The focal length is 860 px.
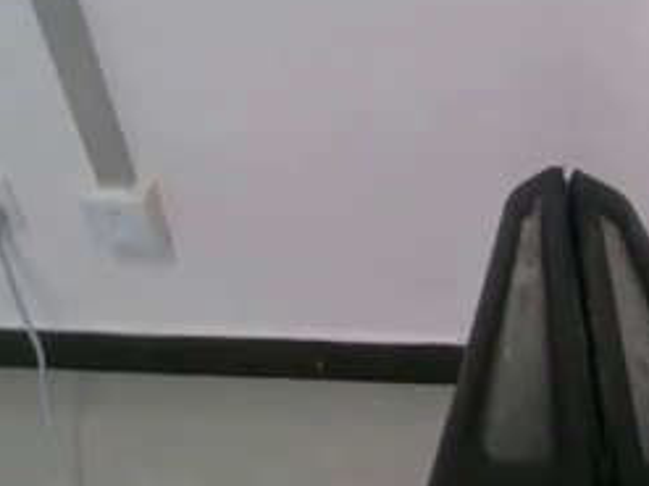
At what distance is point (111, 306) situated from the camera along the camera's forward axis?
101.2 cm

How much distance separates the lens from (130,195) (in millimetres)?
876

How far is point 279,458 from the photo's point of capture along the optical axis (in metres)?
0.969

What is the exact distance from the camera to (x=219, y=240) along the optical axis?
36.23 inches

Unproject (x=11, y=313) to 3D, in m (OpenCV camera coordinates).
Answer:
(-0.343, 0.080, 1.046)

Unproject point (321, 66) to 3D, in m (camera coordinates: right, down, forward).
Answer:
(0.000, -0.155, 0.768)

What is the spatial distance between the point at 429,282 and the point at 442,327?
6.9cm

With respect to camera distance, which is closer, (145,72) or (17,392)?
(145,72)

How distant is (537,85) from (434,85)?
9.1 centimetres

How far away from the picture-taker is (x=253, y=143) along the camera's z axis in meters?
0.834

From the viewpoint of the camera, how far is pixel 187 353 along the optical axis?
1.032m

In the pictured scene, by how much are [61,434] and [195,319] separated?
0.198 metres

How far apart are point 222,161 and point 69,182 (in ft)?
0.521

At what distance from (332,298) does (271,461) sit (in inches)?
7.53

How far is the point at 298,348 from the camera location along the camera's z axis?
999 millimetres

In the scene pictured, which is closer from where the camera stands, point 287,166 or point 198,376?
point 287,166

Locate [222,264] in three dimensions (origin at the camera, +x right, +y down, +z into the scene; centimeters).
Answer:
(-10.3, 2.2, 94.2)

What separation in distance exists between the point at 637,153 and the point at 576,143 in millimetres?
58

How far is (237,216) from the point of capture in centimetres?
89.7

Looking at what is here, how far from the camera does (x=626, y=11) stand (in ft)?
2.232
